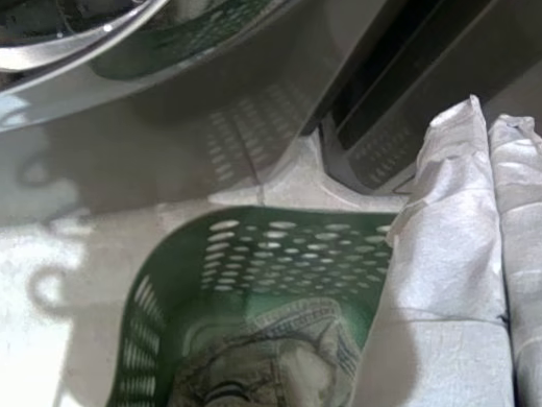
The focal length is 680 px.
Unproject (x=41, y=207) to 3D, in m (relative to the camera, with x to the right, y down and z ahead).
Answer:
(-0.208, 0.001, 0.693)

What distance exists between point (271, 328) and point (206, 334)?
0.066 m

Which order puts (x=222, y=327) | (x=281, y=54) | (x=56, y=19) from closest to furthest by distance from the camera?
(x=56, y=19)
(x=281, y=54)
(x=222, y=327)

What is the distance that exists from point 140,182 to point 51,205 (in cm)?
9.0

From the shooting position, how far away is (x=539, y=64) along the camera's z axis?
424mm

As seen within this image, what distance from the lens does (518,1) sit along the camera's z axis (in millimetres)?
377

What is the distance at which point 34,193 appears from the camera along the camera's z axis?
0.639m

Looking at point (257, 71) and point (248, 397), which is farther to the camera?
point (248, 397)

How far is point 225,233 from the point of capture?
1.697 ft

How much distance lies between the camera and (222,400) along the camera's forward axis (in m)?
0.672

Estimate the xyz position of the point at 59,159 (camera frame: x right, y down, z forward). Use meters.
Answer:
(-0.155, -0.035, 0.557)

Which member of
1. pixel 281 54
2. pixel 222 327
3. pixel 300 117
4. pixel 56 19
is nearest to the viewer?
pixel 56 19

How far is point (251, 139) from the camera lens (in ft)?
1.994

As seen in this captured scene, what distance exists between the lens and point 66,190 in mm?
650

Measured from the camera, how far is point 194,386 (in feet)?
2.325

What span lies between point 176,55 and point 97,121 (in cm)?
13.8

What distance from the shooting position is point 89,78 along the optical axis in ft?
1.219

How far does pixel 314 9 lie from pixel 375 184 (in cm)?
40.7

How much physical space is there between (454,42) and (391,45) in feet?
0.308

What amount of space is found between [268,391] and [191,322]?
117mm

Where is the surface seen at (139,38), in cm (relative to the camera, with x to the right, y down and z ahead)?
(-6.0, -7.9, 33.6)

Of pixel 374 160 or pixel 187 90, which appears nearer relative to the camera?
pixel 187 90

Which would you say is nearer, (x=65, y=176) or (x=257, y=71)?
(x=257, y=71)
